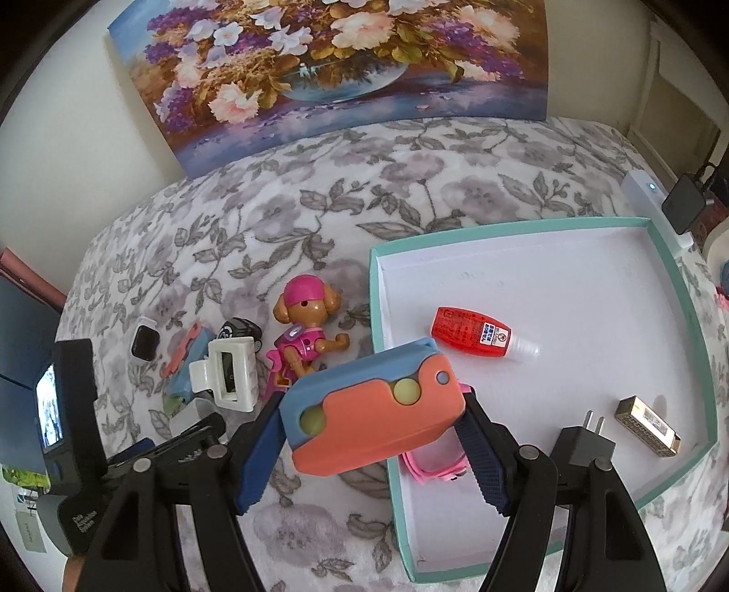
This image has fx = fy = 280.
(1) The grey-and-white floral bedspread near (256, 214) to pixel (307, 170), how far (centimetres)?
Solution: As the crow flies, the grey-and-white floral bedspread near (256, 214) to pixel (307, 170) is 8.2 cm.
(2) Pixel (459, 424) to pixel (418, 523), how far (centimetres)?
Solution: As the crow flies, pixel (459, 424) to pixel (418, 523) is 10.2 cm.
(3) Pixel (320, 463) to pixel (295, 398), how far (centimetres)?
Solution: As the crow flies, pixel (320, 463) to pixel (295, 398) is 2.7 cm.
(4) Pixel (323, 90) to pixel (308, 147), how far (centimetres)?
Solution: As the crow flies, pixel (323, 90) to pixel (308, 147) is 8.8 cm.
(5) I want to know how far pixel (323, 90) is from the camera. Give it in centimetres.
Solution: Pixel (323, 90) sits 27.4 cm from the camera.
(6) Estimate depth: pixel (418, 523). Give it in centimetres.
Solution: Along the camera's viewing axis, pixel (418, 523) is 14.8 cm out.
